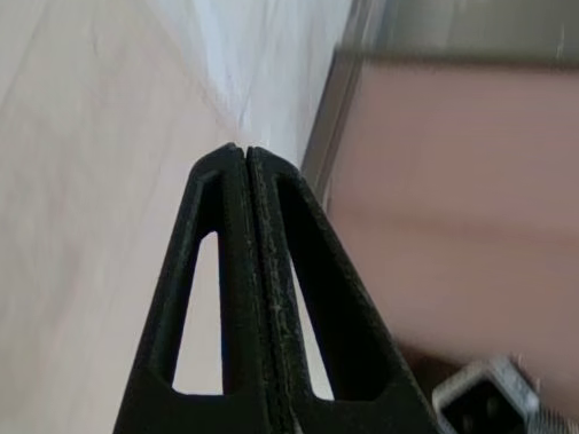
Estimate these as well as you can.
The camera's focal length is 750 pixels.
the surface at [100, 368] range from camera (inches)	20.3
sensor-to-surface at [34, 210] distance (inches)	16.5
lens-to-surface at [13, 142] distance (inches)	15.4
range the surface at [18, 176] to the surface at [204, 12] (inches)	9.1
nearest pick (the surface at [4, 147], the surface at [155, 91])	surface at [4, 147]
